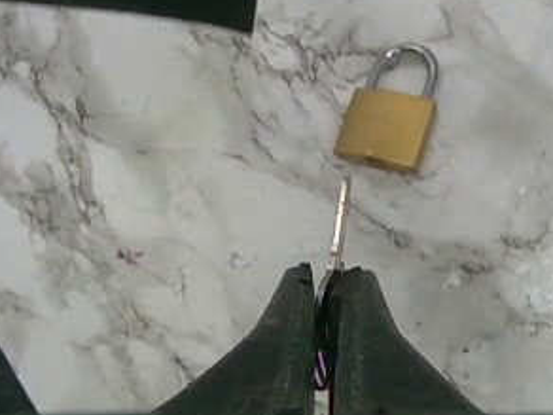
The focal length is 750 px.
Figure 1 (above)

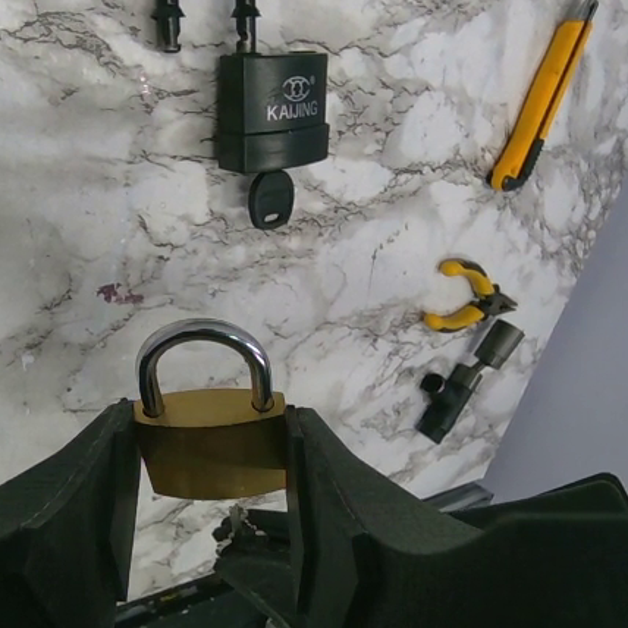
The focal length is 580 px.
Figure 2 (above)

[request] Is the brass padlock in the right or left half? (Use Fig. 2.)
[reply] left
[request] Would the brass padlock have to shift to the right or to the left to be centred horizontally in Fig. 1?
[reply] left
